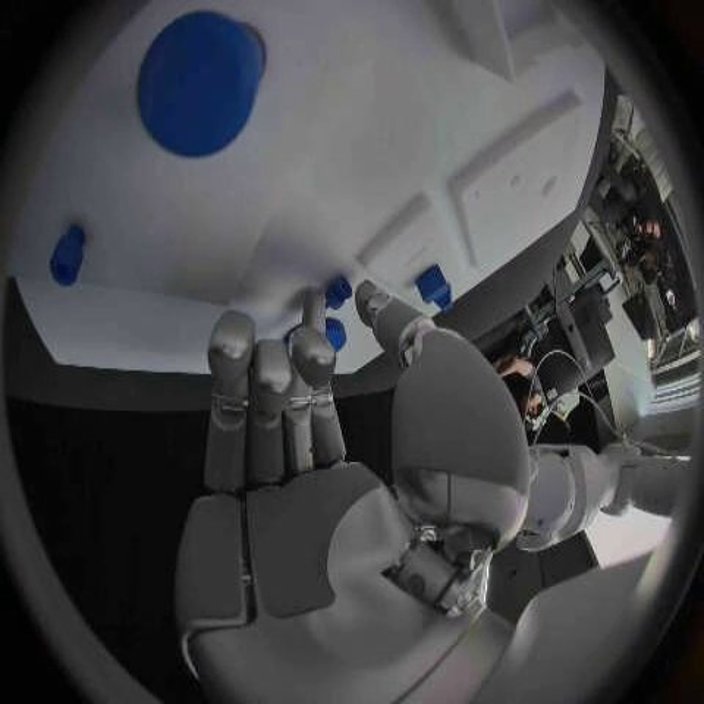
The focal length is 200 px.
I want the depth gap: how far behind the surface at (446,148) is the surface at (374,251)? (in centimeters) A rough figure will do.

4

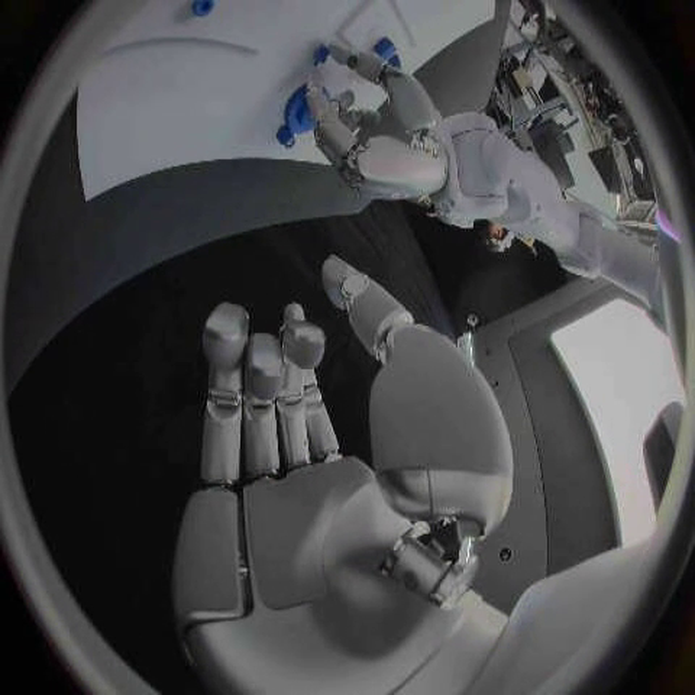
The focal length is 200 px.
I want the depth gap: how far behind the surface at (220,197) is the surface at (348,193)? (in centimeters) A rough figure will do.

29

